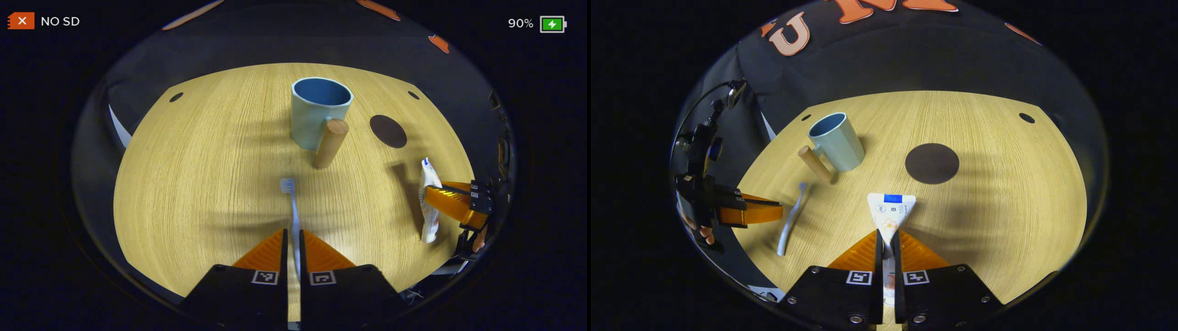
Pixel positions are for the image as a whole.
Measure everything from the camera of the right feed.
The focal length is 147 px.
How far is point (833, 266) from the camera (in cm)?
7.7
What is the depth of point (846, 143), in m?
0.243
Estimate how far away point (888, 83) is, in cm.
48.1
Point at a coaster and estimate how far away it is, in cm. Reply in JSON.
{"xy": [931, 164], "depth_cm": 25.2}
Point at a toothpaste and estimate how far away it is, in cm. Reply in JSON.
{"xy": [889, 214], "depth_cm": 14.0}
